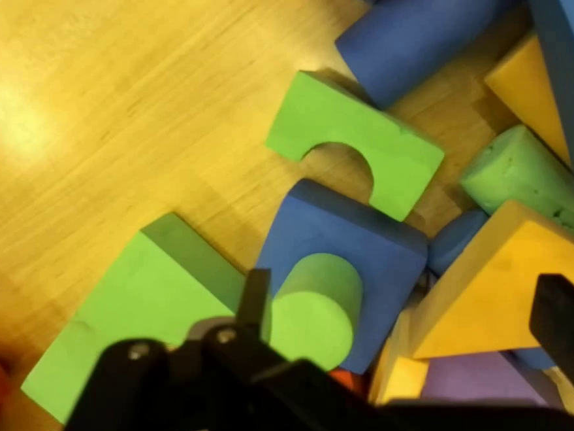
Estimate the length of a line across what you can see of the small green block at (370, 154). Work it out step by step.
Real size ≈ 7.4 cm
Opposite edges: (281, 105), (426, 186)
Apparent size = √((426 − 281)² + (186 − 105)²) = 166 px
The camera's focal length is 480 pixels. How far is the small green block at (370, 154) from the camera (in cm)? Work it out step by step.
Distance = focal length × real size ÷ apparent size = 480 × 7.4 ÷ 166 = 21.4 cm
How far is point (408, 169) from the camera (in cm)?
21.1
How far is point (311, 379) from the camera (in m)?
0.091
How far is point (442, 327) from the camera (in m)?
0.187
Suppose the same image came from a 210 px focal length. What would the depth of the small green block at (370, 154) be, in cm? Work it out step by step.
Distance = focal length × real size ÷ apparent size = 210 × 7.4 ÷ 166 = 9.4 cm
